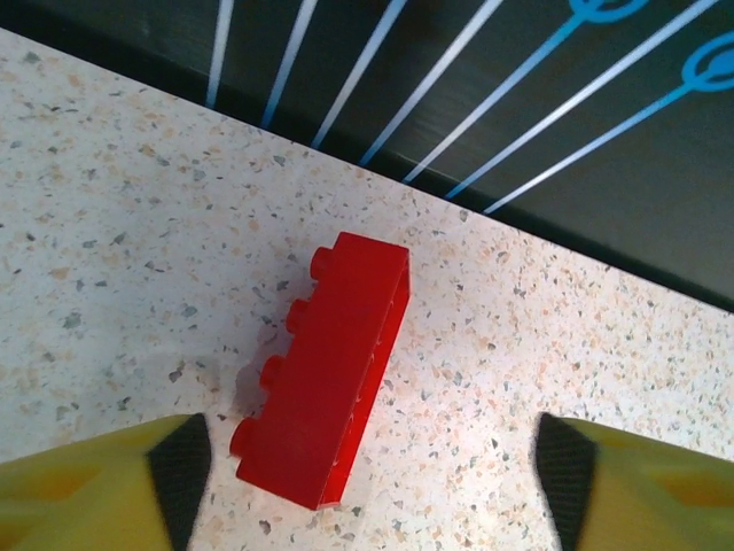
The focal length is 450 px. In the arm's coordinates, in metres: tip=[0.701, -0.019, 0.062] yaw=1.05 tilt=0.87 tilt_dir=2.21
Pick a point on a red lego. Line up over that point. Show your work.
Red lego: pixel (327, 367)
Where the gripper would land: (312, 432)
Offset right in the image ≈ -0.008 m, after correcting for the viewing angle (in raw pixels, the point is right of the landing spot)
Offset up in the image ≈ 0.015 m
Image right, in the arm's axes = (cos(yaw), sin(yaw)) = (cos(1.05), sin(1.05)) = (0.498, 0.867)
Image up, in the arm's axes = (-sin(yaw), cos(yaw)) = (-0.867, 0.498)
Move = offset right × image right + offset up × image up = -0.008 × (0.498, 0.867) + 0.015 × (-0.867, 0.498) = (-0.017, 0.001) m
Goal = tip + move = (0.701, -0.019) + (-0.017, 0.001) = (0.684, -0.018) m
Distance to move = √((-0.017)² + 0.001²) = 0.017 m
Lined up before moving (within 0.02 m)? 0.017 < 0.02, so yes
